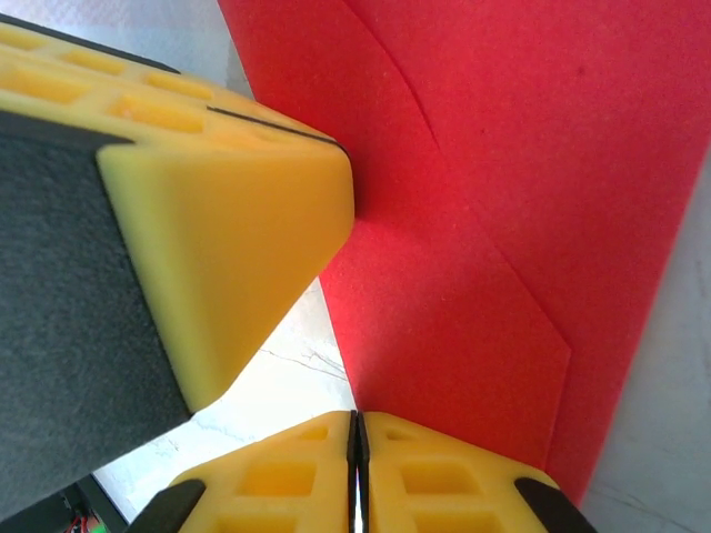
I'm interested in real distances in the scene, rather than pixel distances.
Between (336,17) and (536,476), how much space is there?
0.245ft

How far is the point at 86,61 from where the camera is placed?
0.211 feet

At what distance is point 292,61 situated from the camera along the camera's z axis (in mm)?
75

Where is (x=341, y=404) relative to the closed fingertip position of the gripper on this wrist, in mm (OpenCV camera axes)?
(-3, -4, 6)

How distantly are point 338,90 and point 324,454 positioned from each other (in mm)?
59

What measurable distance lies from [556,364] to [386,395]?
0.035 meters

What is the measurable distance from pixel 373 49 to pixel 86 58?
4.3cm

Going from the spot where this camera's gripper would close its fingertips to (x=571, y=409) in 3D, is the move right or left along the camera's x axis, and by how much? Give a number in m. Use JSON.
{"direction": "right", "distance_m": 0.030}

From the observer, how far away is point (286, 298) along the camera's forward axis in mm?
62

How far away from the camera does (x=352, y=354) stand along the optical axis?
89 mm

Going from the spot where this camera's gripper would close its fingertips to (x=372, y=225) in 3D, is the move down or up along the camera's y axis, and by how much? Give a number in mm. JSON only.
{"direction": "up", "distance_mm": 42}

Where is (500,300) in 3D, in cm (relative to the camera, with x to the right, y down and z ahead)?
(2.2, 0.5, 6.4)

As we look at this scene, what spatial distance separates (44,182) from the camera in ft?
0.118

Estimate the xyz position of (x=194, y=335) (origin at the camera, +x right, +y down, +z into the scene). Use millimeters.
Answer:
(-17, 8, 49)

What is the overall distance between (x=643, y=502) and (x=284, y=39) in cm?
9.1

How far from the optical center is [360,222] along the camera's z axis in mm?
76

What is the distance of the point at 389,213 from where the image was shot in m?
0.072

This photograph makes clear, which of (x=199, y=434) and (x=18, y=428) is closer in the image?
(x=18, y=428)

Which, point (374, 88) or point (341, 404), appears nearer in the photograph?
point (374, 88)

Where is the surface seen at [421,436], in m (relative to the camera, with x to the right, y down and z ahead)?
(0.012, 0.029, 0.075)

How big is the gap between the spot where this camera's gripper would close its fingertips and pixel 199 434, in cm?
9.2

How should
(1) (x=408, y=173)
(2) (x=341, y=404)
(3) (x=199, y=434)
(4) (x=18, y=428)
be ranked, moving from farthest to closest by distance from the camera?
1. (3) (x=199, y=434)
2. (2) (x=341, y=404)
3. (1) (x=408, y=173)
4. (4) (x=18, y=428)

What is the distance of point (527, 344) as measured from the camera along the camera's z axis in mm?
63

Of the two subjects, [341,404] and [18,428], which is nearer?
[18,428]

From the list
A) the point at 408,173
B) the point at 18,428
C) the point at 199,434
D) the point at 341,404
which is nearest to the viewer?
the point at 18,428

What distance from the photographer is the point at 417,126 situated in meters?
0.064

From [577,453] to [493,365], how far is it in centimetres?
1.7
